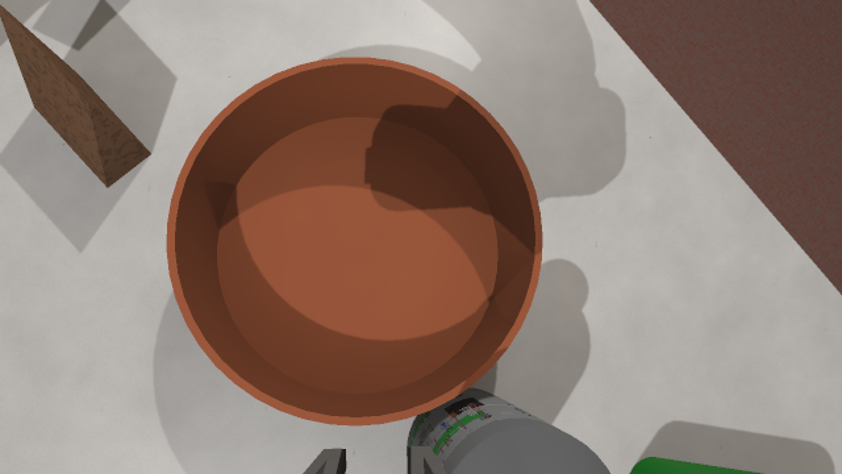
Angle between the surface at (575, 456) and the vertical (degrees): 31 deg
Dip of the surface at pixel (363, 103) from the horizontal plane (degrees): 87 deg
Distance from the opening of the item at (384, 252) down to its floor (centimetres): 5.9 cm
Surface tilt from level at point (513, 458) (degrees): 59 deg
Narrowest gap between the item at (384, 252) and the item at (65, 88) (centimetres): 4.6 cm
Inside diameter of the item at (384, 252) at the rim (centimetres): 16.0 cm
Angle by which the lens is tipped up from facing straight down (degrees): 11 deg
